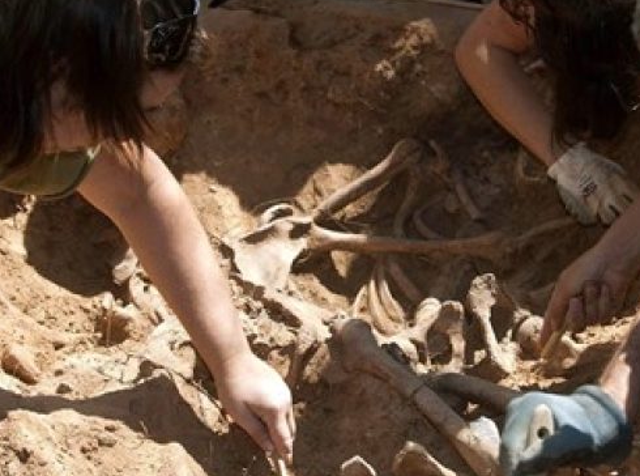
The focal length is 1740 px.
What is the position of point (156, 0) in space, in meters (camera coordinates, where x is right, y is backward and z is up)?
(-0.30, -3.21, 0.44)

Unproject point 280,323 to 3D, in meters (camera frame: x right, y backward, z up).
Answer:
(-0.10, -4.45, -0.22)

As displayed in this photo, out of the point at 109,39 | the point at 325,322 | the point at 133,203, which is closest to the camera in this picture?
the point at 109,39

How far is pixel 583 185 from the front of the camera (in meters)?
4.55

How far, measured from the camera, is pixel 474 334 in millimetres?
4510

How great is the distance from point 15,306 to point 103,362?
50 cm

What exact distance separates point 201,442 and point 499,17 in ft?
5.03

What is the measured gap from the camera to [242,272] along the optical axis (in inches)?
182

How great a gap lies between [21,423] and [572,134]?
177cm

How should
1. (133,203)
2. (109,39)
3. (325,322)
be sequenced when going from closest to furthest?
(109,39) → (133,203) → (325,322)

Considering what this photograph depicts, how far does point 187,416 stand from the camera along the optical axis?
4.04 meters

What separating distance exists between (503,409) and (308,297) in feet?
2.93

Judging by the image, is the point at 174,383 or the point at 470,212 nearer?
the point at 174,383

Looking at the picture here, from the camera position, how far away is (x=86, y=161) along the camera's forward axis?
367 cm

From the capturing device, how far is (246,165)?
5162 mm

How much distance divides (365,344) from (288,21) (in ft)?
4.55

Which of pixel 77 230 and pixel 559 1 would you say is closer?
pixel 559 1

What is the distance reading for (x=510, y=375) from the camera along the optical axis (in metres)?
4.28

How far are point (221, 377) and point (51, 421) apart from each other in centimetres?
38

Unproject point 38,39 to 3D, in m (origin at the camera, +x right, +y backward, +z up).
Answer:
(-0.51, -3.16, 0.36)

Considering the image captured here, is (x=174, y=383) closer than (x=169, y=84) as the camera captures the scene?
No

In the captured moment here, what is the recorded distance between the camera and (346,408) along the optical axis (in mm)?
4198

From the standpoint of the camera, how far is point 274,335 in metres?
4.38
